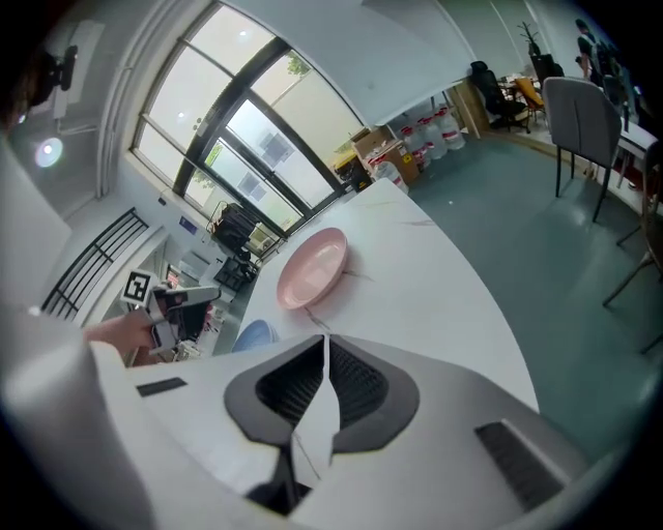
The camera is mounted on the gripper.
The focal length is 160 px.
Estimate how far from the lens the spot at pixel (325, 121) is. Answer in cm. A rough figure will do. About 198 cm.
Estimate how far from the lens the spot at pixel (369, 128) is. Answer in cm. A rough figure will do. About 168 cm.
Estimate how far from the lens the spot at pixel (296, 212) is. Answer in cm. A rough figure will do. About 309 cm.
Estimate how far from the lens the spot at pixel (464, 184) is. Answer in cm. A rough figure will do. About 110 cm.
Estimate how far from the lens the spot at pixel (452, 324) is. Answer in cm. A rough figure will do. About 15 cm.
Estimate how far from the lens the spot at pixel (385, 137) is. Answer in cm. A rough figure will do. About 163 cm.
